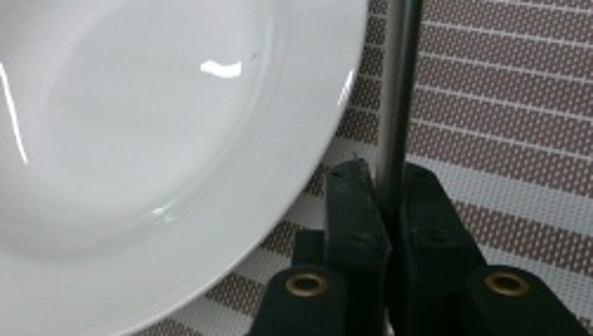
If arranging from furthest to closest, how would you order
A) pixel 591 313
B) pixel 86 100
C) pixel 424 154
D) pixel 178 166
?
pixel 86 100
pixel 178 166
pixel 424 154
pixel 591 313

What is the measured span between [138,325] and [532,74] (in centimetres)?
14.4

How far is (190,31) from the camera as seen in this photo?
214mm

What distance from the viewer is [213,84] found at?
0.200 meters

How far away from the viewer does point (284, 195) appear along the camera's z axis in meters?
0.143

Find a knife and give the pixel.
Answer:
(405, 27)

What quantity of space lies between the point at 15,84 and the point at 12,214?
0.066m

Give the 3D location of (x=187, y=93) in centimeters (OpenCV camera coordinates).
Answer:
(-4.2, -2.9, 20.4)

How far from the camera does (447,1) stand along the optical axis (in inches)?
7.28

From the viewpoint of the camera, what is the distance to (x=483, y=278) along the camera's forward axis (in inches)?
2.78

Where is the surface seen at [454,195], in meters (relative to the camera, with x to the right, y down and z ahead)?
(0.051, 0.009, 0.161)

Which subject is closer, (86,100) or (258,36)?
(258,36)

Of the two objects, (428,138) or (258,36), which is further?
(258,36)

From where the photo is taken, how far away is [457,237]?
0.076 meters

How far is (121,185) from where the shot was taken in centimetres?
20.0

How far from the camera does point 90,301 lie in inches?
6.23

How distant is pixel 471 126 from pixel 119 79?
0.472 ft

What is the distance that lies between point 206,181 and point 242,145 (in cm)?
1.9
